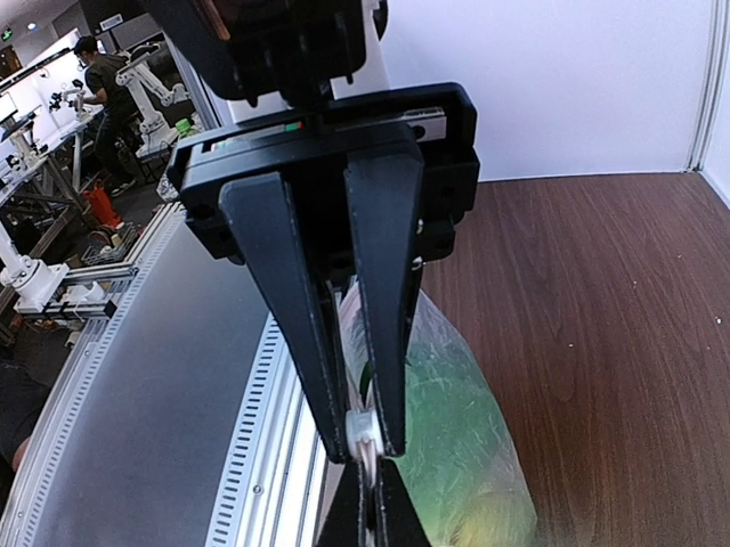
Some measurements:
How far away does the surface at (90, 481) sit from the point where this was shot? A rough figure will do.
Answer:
Approximately 40 cm
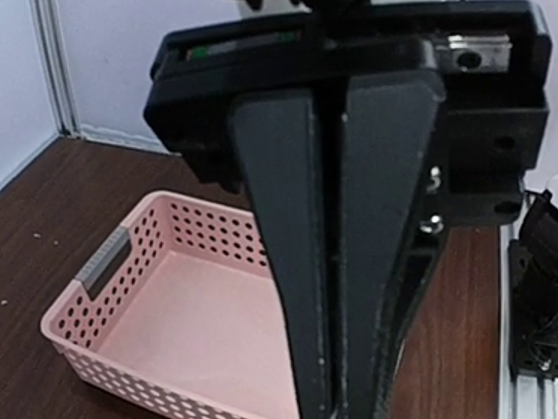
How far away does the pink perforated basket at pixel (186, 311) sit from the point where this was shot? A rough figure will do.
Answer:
Approximately 52 cm
